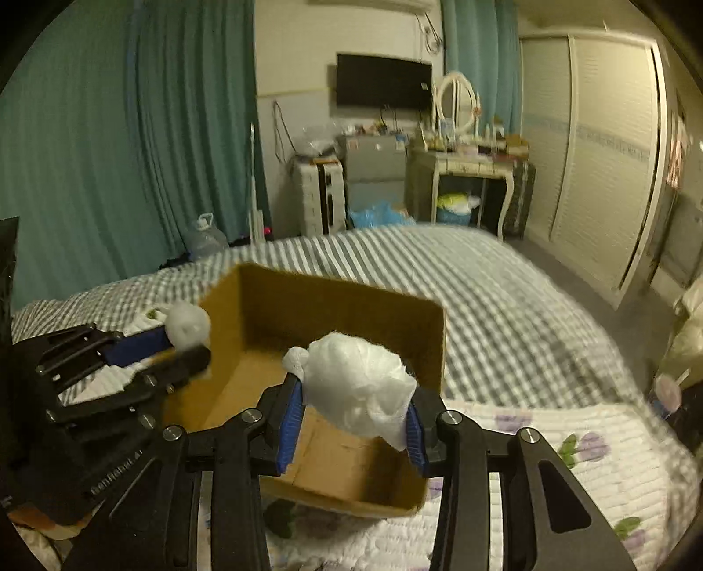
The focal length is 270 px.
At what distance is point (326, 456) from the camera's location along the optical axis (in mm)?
214

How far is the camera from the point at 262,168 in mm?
1749

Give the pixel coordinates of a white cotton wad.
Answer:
(360, 386)

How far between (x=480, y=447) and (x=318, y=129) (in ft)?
6.16

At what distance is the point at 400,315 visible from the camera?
0.827ft

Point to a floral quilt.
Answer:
(570,444)

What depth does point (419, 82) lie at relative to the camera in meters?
1.52

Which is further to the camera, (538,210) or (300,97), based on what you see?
(538,210)

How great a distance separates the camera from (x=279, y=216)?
78.14 inches

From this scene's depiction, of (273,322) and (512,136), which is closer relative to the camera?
(273,322)

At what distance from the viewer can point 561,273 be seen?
1.61 meters

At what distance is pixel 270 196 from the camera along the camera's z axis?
1.88 metres

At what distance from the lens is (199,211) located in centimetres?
182.0

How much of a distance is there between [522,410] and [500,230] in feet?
7.08

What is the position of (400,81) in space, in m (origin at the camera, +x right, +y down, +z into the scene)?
(0.358, -1.548, 1.496)

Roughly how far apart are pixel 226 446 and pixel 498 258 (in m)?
0.52

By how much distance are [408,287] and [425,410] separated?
1.056 feet

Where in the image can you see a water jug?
(204, 237)

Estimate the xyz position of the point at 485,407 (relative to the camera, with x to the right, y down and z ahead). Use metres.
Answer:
(0.151, 0.127, 0.257)

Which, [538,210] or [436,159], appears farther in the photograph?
[538,210]
